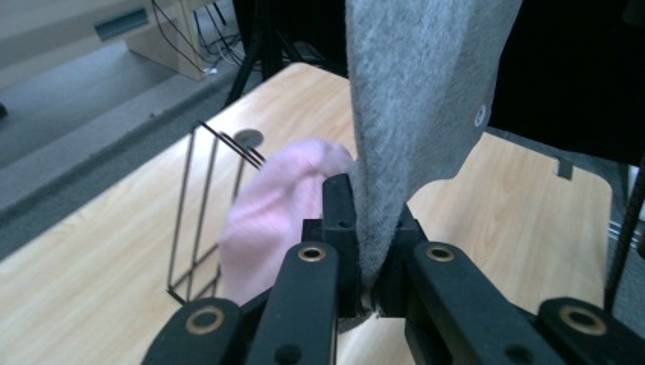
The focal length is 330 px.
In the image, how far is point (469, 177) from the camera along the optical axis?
1.633ft

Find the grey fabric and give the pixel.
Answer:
(414, 114)

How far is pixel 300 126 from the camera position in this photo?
56.1 centimetres

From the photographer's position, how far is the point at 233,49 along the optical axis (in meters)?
1.881

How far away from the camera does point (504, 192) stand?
1.579 feet

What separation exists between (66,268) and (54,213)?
959 millimetres

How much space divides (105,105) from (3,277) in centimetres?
137.9

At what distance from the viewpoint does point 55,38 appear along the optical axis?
3.624 ft

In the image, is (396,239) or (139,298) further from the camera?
(139,298)

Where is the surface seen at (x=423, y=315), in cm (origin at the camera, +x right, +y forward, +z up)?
(2.2, 7.1, -2.9)

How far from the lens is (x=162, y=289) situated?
366 mm

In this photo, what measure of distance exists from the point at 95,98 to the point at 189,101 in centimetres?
43.5

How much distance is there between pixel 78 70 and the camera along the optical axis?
1.669 meters

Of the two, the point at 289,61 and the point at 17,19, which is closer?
the point at 17,19

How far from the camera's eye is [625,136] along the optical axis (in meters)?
1.093

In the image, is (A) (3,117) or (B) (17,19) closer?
(B) (17,19)

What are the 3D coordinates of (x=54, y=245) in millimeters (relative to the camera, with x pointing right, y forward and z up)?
(-326, 396, -76)

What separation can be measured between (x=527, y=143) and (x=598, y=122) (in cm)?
27.8
